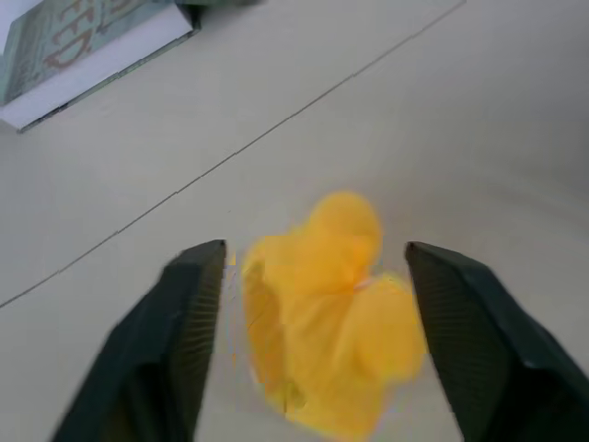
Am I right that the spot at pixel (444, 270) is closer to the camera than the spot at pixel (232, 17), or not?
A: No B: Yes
B
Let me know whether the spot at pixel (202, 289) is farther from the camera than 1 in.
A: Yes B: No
A
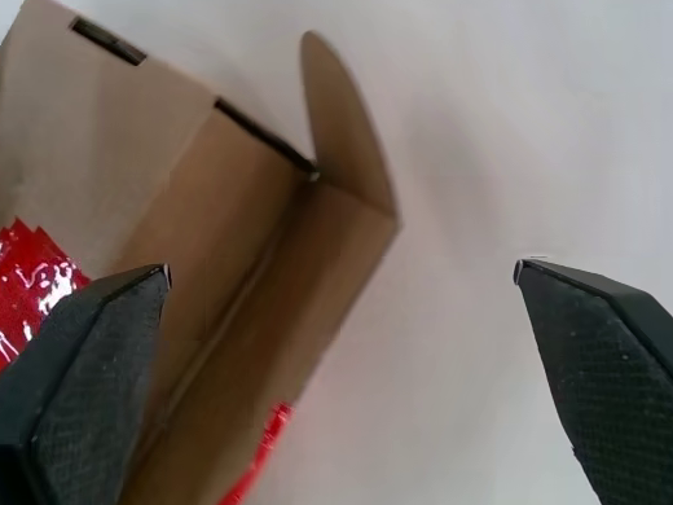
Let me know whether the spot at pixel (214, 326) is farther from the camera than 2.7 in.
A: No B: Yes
B
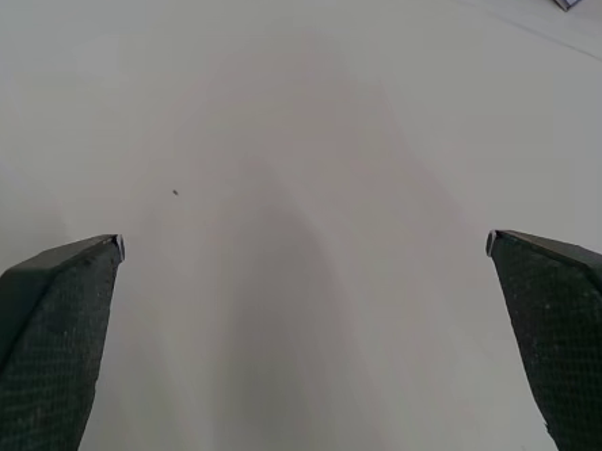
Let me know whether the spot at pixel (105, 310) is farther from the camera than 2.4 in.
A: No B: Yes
B
